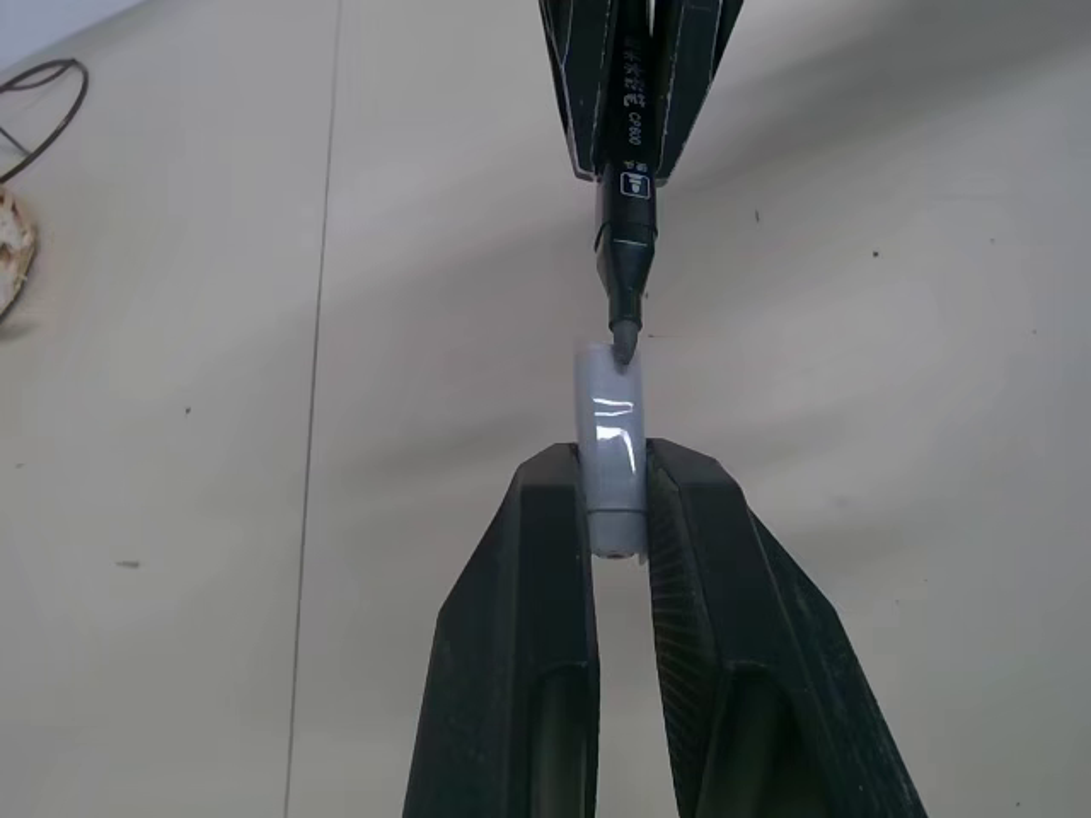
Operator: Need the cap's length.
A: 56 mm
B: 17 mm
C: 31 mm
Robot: C
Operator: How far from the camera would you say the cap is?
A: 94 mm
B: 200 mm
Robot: A
